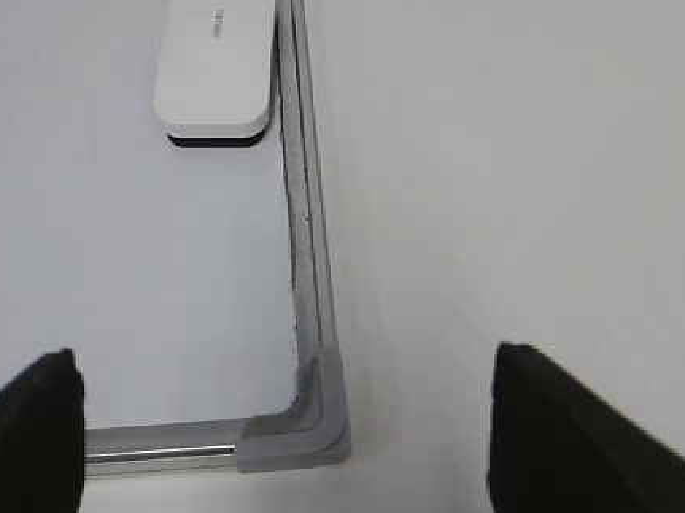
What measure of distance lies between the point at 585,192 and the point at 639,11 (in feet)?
0.50

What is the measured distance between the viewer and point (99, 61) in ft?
1.52

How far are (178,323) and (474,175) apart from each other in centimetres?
17.4

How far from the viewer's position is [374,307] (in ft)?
1.22

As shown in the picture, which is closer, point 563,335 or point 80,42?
point 563,335

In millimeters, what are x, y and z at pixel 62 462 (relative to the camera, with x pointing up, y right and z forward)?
(-29, -39, 108)

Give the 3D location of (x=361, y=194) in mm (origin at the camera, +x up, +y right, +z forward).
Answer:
(33, 10, 411)

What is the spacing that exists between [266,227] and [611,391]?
0.17m

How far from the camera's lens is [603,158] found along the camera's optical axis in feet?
1.40

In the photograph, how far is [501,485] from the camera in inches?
4.59

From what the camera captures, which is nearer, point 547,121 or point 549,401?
point 549,401

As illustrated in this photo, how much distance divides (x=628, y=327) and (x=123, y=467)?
0.23 metres

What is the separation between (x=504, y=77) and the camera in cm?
46.0

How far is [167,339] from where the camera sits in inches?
14.10

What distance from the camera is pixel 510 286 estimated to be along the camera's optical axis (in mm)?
380

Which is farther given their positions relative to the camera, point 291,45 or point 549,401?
point 291,45

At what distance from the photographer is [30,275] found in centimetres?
37.8

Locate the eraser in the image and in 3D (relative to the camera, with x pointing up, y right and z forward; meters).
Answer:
[220,57], at (0.117, -0.072, 0.451)
